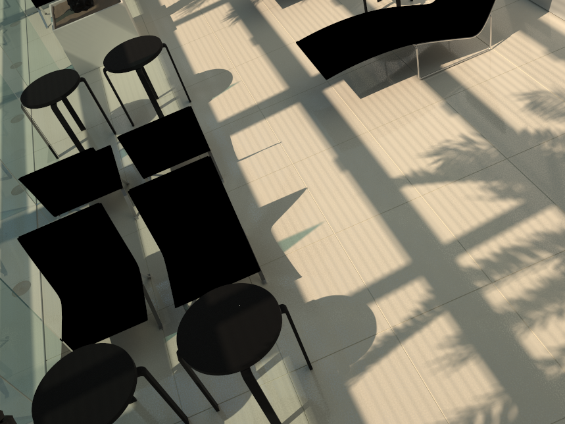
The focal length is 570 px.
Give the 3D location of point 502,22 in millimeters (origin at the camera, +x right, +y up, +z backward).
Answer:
(2425, 2042, -6668)

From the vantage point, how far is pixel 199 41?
27.4 feet

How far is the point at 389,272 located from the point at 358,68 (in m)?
3.09

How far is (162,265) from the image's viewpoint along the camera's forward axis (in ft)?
17.2

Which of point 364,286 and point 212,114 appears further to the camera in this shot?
point 212,114

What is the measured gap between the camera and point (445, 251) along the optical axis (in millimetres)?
4494

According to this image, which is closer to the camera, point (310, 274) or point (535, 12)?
point (310, 274)

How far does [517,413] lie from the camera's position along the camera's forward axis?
11.1ft

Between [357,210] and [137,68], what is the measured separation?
9.76 feet

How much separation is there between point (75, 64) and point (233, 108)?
2896 millimetres

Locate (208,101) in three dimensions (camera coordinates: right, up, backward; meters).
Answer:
(-0.86, 1.27, -7.12)

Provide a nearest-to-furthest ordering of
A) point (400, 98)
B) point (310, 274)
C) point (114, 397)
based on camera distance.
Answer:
point (114, 397) → point (310, 274) → point (400, 98)

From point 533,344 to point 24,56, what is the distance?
7580mm

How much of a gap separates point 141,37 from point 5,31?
7.93ft

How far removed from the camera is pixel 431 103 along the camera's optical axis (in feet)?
19.5

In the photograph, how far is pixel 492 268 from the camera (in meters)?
4.25

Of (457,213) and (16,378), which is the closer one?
(16,378)

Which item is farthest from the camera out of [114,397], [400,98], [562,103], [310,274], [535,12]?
[535,12]

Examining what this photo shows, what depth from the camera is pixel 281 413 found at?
3.80 metres

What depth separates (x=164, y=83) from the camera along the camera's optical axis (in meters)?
7.73

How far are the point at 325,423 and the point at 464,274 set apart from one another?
156 cm

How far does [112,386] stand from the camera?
3.39m

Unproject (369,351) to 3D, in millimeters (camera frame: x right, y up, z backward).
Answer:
(626, -992, -3987)
